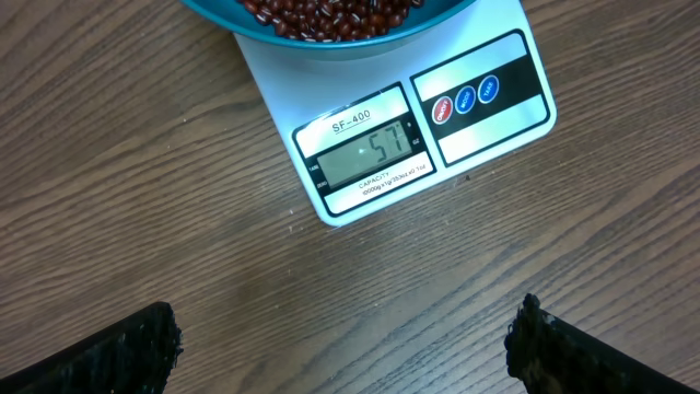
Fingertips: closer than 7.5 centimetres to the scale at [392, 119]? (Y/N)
N
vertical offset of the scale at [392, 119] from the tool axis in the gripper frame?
up: 2.3 centimetres
